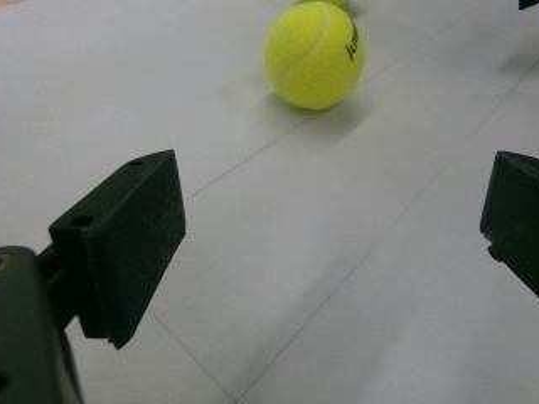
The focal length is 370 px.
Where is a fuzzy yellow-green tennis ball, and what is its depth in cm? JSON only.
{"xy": [314, 41], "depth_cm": 21.2}
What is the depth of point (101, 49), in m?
0.29
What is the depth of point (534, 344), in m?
0.16
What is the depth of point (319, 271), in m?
0.17
